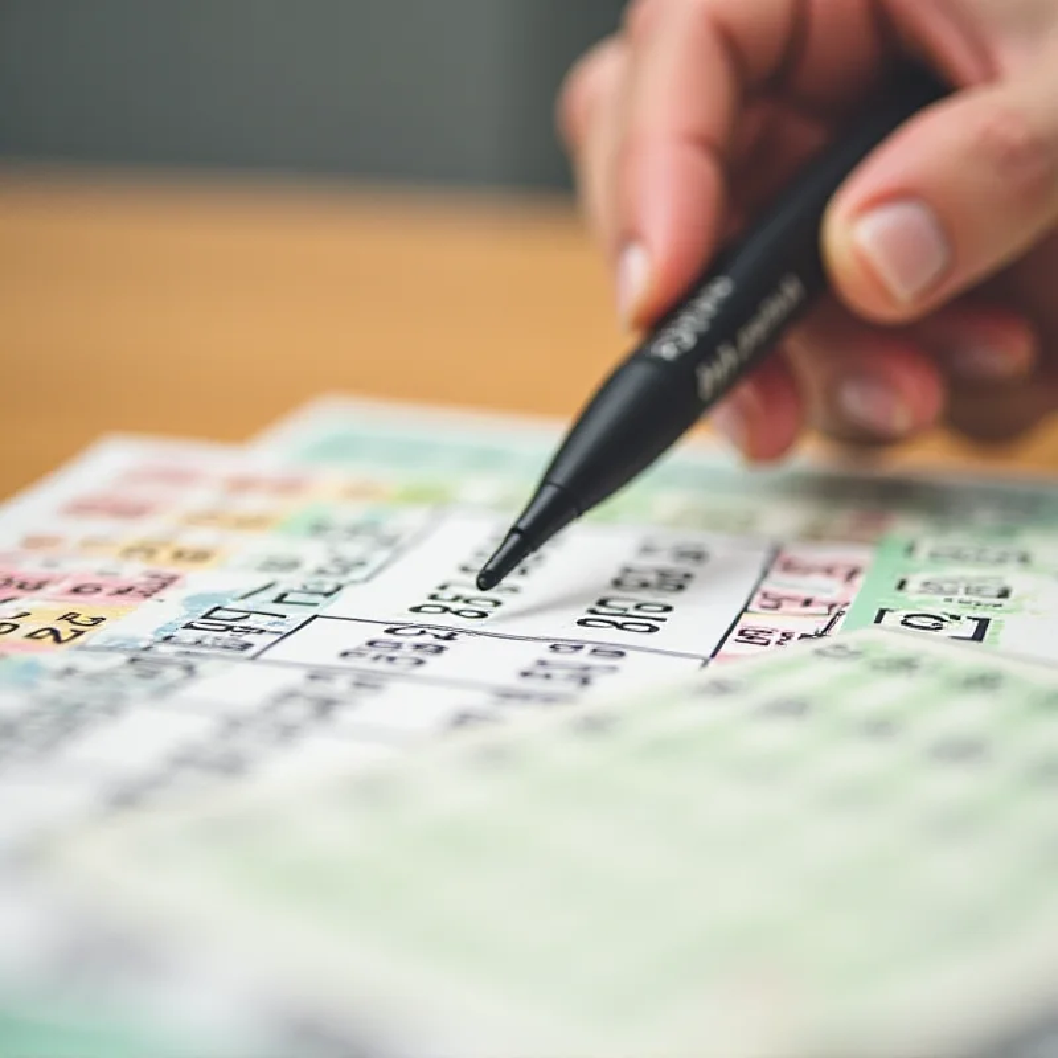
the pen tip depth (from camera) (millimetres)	284
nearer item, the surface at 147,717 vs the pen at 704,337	surface at 147,717
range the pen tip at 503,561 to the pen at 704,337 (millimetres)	52
